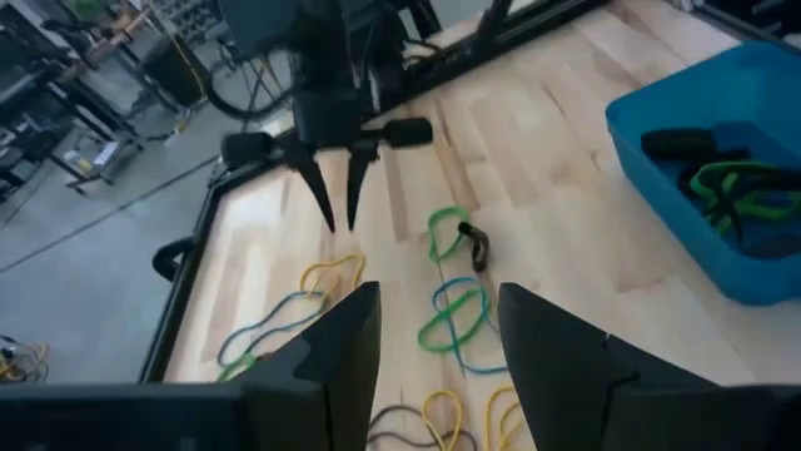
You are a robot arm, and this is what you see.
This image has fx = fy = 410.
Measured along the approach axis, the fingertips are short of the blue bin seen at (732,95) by 26.8 cm.
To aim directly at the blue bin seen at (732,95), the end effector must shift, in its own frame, up.
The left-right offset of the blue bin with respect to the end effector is 27.2 cm right.
